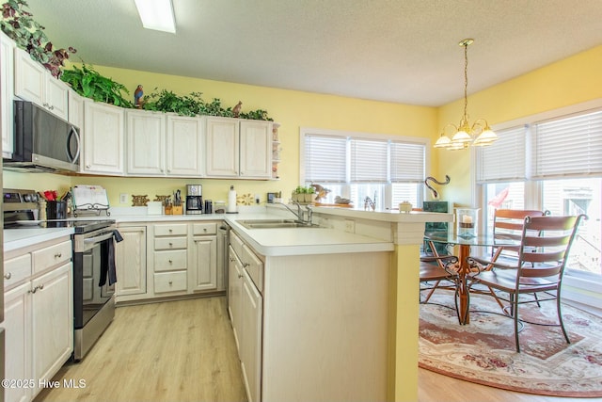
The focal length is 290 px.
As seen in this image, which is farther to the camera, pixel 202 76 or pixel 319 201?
pixel 202 76

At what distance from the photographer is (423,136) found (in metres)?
5.05

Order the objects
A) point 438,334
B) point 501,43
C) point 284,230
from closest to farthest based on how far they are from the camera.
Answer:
1. point 284,230
2. point 438,334
3. point 501,43

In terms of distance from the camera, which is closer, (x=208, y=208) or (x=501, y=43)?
(x=501, y=43)

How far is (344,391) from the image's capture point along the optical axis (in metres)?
1.46

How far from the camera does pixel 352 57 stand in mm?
3283

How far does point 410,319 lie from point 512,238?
1806 millimetres

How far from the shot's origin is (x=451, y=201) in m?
4.81

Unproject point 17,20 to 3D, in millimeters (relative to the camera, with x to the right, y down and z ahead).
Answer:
(-2001, -1274, 2059)

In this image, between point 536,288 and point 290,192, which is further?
point 290,192

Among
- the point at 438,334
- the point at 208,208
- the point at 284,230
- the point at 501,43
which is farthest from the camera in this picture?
the point at 208,208

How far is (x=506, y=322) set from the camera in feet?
8.73

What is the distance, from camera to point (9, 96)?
194cm

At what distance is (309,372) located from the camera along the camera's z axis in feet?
4.59

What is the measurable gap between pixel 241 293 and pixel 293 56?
264 centimetres

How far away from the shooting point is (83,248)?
2.06 metres

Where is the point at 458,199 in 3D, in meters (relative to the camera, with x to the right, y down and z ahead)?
(2.53, -0.03, 4.69)

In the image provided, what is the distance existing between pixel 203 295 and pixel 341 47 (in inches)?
124

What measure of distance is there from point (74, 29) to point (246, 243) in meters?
2.78

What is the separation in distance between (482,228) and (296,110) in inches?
128

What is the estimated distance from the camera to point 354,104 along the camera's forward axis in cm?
463

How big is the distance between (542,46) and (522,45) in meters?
0.22

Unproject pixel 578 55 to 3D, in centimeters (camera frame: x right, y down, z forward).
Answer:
(301, -158, 316)
